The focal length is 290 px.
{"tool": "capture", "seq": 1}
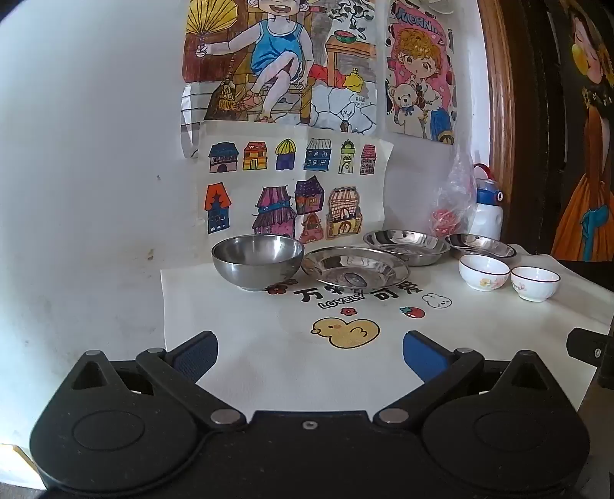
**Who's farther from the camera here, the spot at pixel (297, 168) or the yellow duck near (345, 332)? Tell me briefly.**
the spot at pixel (297, 168)

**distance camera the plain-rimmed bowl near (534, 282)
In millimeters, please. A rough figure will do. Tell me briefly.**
Approximately 316 millimeters.

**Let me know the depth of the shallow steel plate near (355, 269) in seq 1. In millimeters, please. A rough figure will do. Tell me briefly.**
About 451 millimeters.

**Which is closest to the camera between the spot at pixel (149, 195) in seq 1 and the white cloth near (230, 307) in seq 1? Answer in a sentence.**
The white cloth near (230, 307) in seq 1 is nearer.

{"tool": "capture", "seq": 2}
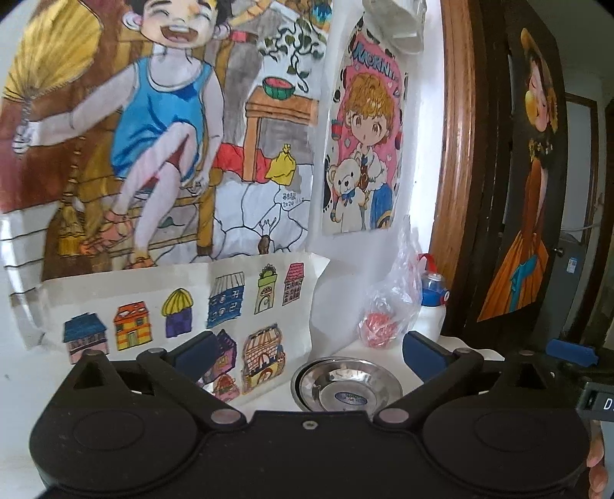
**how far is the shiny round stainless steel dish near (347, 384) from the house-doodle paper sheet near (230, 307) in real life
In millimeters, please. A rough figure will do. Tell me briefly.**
Close to 239 millimeters.

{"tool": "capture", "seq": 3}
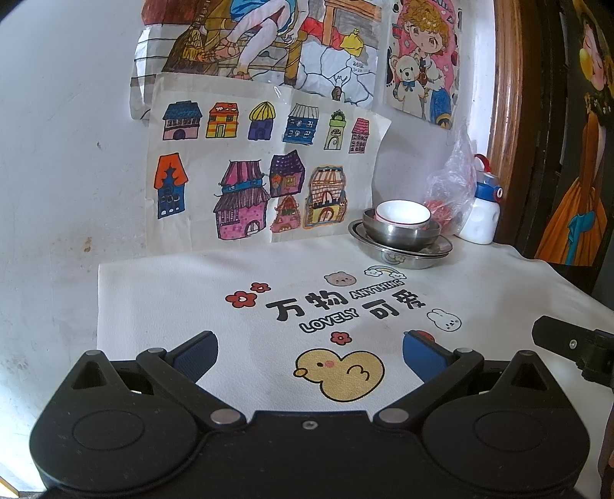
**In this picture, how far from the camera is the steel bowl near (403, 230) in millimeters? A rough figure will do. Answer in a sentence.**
The camera is 383 millimeters from the steel bowl near (403, 230).

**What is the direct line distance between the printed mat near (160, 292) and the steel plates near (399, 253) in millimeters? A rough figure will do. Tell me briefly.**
Estimated: 294 millimeters.

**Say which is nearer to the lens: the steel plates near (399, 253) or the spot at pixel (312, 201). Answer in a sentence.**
The steel plates near (399, 253) are closest.

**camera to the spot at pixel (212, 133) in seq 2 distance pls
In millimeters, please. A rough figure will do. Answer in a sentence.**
The spot at pixel (212, 133) in seq 2 sits about 255 millimeters away.

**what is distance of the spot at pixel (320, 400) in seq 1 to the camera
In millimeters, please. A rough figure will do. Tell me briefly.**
Maybe 205 millimeters.

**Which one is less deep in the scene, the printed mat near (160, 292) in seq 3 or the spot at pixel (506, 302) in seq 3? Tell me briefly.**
the printed mat near (160, 292) in seq 3

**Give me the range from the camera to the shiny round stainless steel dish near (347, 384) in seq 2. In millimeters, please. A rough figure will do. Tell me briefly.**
Approximately 442 millimeters.

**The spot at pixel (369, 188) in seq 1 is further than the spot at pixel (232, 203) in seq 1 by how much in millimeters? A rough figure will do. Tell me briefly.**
by 114 millimeters

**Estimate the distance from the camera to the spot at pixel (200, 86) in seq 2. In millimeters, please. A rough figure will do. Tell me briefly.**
Approximately 223 millimeters.

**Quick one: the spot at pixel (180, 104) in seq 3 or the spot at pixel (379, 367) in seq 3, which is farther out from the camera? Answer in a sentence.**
The spot at pixel (180, 104) in seq 3 sits farther back.

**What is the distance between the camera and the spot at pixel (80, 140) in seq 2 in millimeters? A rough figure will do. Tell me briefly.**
158 millimeters, roughly.

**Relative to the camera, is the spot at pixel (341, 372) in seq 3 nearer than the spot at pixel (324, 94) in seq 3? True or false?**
True.

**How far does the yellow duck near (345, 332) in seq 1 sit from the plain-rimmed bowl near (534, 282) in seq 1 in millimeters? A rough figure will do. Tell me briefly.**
Close to 287 millimeters.

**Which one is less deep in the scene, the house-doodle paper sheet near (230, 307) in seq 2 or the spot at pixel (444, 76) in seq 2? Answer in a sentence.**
The house-doodle paper sheet near (230, 307) in seq 2 is closer.

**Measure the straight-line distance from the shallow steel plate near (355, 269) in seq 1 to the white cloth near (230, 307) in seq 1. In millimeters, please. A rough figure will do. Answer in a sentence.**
It's about 209 millimeters.

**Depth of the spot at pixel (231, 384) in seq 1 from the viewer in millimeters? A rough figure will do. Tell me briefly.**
Roughly 216 millimeters from the viewpoint.

